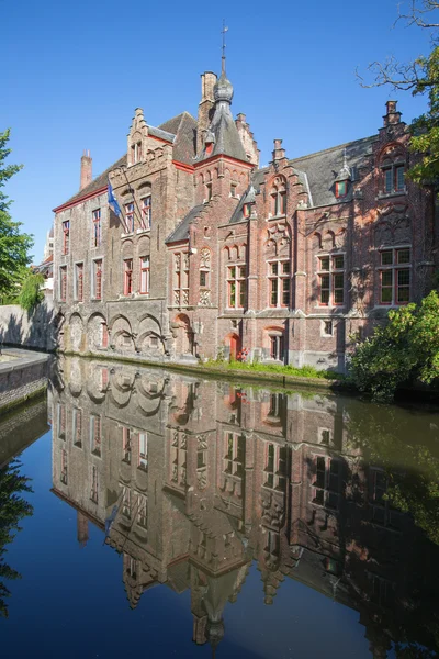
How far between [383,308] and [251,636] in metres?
16.8

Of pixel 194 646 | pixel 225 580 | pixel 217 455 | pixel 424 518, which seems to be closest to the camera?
pixel 194 646

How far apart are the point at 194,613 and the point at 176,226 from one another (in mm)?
25640

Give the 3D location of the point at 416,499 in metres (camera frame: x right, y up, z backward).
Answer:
(3.34, -2.88, -7.67)

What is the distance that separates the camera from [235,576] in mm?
5758

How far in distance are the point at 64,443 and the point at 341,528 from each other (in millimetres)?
7181

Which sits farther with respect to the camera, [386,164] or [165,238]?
[165,238]

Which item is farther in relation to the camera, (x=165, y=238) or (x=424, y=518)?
(x=165, y=238)

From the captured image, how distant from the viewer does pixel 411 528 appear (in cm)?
674

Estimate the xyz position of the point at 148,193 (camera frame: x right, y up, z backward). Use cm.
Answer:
(-466, 892, -2973)

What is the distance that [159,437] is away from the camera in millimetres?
11398

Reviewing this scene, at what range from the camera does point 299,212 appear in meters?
22.8

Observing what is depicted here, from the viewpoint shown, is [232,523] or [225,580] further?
[232,523]

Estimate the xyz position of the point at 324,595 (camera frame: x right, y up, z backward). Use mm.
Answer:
(1233, -3131, -5316)

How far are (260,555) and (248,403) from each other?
9707 millimetres

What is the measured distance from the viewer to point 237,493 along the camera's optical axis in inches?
321

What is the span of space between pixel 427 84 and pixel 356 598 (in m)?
14.7

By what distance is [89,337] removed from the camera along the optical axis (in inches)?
1406

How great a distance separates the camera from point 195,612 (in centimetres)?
506

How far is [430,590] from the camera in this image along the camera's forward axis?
17.1 ft

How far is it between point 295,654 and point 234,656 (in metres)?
0.59

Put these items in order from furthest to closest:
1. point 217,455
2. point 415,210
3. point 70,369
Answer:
point 70,369, point 415,210, point 217,455

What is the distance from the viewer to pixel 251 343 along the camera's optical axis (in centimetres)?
2453
